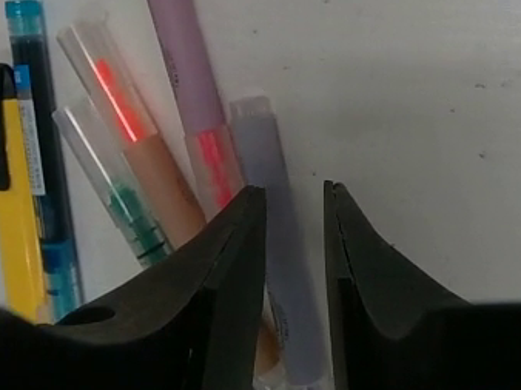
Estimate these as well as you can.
From the camera's view, which way, left or right, would the gripper need to slide to meet the orange marker at pixel column 134, row 130?
left
If a strip of tape covers one side edge of the picture far enough to hide the lilac pen at pixel column 262, row 153 but not the orange marker at pixel column 134, row 130, which edge is it on: left or right?
right
